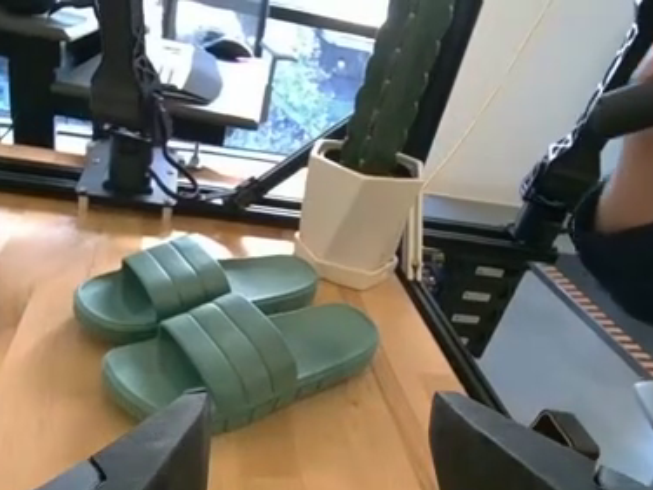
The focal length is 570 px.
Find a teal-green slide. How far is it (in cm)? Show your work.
Location: (263, 360)
Edge pixels: (216, 300), (264, 414)
Apparent size = sqrt((264 - 216)^2 + (414 - 300)^2) = 124 px
True size ≈ 10.2 cm
Depth = focal length * true size / apparent size = 570 * 10.2 / 124 = 46.9 cm
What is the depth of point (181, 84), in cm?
100.2
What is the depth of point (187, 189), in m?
0.76
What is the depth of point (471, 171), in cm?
328.9
